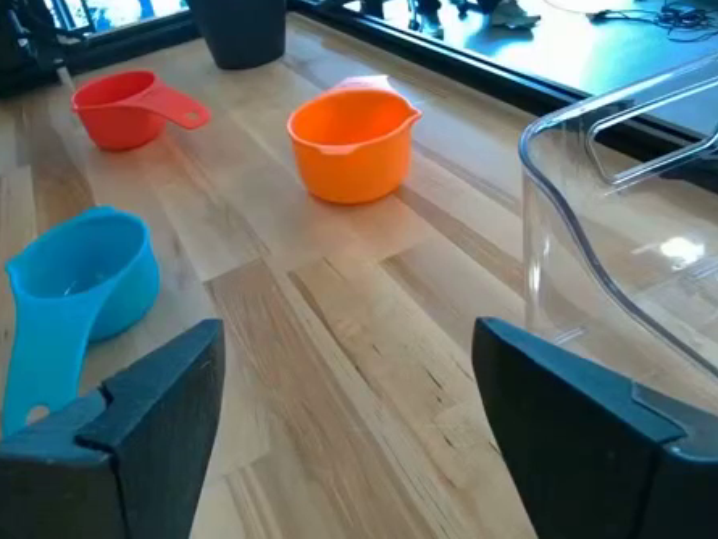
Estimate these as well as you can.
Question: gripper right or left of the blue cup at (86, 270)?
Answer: right

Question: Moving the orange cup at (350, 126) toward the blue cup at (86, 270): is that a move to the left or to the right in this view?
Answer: left

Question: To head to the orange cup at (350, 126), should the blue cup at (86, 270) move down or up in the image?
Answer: up

